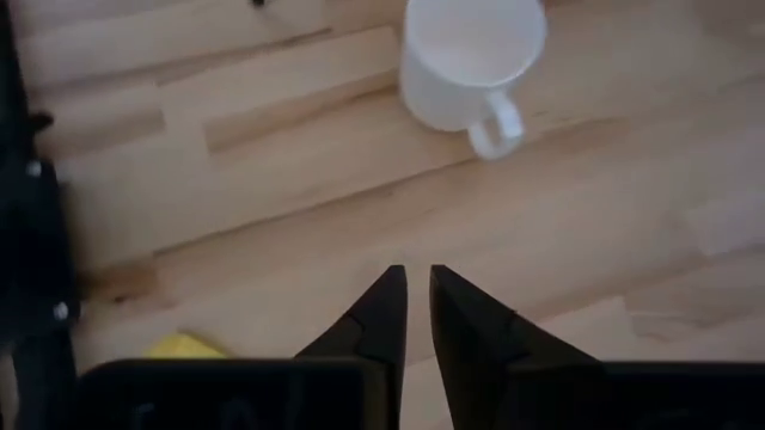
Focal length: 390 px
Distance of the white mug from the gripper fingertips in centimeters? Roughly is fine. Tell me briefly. Roughly 19 centimeters.
